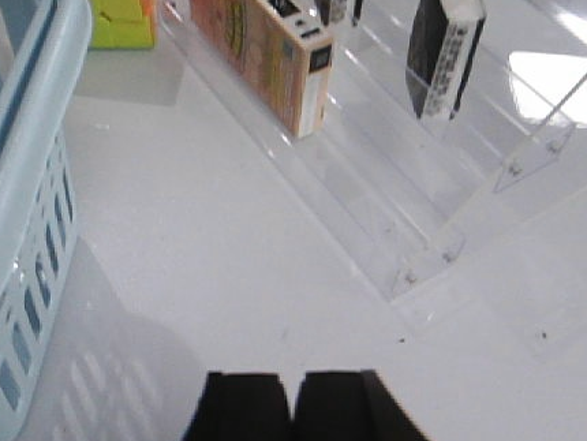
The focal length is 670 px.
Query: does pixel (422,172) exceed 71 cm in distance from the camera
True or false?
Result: False
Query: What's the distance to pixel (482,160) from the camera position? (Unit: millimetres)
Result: Approximately 495 mm.
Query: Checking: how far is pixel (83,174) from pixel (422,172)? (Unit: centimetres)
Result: Estimated: 24 cm.
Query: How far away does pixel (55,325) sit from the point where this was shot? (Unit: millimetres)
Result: 390 mm, roughly.
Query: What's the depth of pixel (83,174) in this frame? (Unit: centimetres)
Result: I'd estimate 46 cm.
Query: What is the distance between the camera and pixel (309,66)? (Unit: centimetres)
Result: That's 43 cm.
